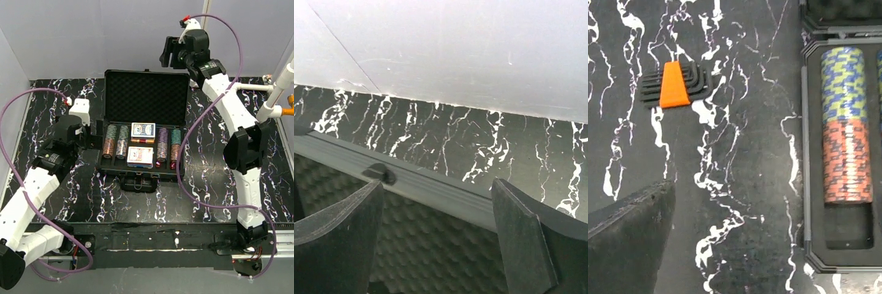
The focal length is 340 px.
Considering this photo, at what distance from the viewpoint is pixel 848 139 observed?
0.889ft

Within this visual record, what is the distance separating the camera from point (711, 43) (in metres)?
0.388

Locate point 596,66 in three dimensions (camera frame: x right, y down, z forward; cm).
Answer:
(-15.6, -9.3, 41.0)

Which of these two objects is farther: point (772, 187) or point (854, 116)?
point (772, 187)

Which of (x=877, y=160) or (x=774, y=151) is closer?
(x=877, y=160)

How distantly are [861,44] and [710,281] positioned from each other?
10.60 inches

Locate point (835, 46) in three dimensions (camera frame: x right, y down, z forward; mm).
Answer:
(93, -93, 304)

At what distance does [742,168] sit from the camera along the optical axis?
35.4 centimetres

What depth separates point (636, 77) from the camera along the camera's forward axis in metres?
0.397

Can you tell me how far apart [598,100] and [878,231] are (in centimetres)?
32.5

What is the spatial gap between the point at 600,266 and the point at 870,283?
11.32 inches

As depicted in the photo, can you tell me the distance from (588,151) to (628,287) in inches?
12.20

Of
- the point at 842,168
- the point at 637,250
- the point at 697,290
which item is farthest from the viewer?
the point at 697,290

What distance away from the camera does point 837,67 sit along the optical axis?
28.5 cm

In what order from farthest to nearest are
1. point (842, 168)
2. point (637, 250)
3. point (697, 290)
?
point (697, 290), point (842, 168), point (637, 250)

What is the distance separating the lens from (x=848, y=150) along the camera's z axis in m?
0.270

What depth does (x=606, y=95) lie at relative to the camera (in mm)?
400

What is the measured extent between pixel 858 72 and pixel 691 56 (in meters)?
0.192

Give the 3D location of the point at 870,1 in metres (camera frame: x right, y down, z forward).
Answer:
(0.125, -0.135, 0.298)

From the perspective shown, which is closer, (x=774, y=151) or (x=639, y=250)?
(x=639, y=250)

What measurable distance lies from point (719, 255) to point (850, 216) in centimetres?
13.6

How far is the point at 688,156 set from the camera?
36.8cm

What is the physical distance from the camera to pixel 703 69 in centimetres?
38.2
